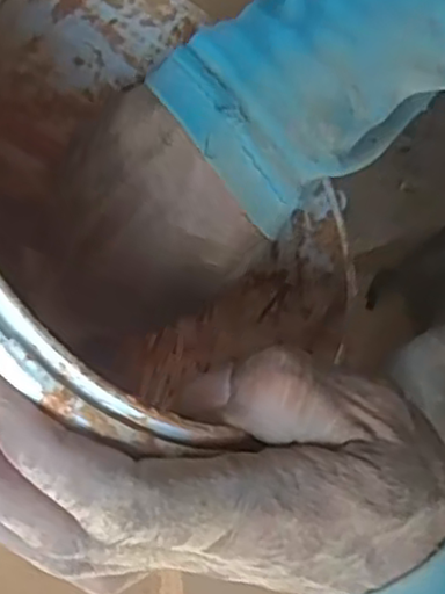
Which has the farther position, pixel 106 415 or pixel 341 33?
pixel 341 33

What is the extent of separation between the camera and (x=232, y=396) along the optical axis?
22.1 cm

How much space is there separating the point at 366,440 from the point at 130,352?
7.85 inches

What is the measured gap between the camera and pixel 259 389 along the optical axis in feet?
0.71

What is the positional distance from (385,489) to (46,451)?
95 millimetres

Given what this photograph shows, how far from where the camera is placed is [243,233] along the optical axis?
247 millimetres

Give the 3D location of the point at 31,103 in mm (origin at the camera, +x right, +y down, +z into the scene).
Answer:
(-86, -87, 341)

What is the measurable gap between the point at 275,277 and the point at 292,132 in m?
0.11

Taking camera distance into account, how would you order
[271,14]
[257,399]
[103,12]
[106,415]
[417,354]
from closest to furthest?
[106,415]
[257,399]
[271,14]
[103,12]
[417,354]

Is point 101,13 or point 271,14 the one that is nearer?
point 271,14

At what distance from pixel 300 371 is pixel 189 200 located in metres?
0.07

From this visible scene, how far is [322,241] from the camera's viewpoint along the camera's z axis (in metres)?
0.32

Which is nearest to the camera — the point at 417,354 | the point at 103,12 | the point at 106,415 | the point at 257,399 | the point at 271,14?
the point at 106,415

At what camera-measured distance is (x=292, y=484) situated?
0.689 ft

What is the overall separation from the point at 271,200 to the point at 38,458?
4.10 inches

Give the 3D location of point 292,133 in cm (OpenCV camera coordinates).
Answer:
(2.1, -4.9, 22.9)

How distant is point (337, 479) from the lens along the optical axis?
0.704 feet

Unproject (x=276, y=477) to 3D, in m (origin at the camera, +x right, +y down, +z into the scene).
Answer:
(0.014, 0.048, 0.210)

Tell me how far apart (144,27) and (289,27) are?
0.09 metres

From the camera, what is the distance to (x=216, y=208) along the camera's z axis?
24.4 centimetres

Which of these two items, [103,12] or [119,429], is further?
[103,12]

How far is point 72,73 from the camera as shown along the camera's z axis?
1.068 feet

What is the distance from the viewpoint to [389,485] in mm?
223
